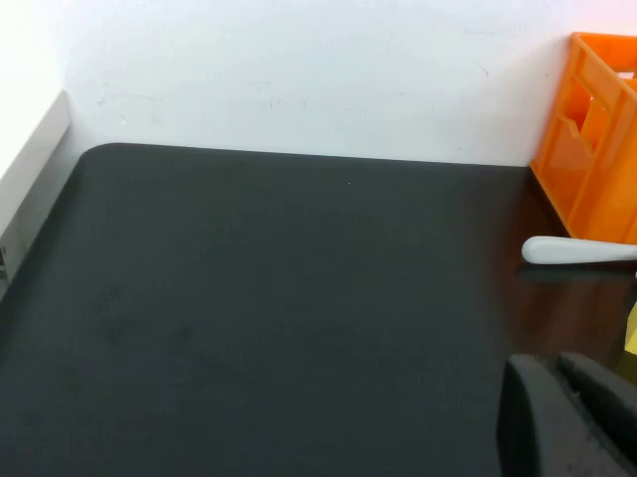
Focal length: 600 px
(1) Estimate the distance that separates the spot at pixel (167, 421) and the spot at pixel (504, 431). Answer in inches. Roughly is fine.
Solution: Roughly 11 in.
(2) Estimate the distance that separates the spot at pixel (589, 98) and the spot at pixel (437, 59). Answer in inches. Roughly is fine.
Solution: Roughly 6 in.
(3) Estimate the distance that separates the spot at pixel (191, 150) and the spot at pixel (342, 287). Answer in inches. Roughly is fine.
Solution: Roughly 9 in.
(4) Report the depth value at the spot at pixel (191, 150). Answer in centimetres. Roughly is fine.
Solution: Roughly 60 cm.
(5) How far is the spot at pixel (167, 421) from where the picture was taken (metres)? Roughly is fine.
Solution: Roughly 0.36 m.
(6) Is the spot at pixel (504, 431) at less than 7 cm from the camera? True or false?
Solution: False.
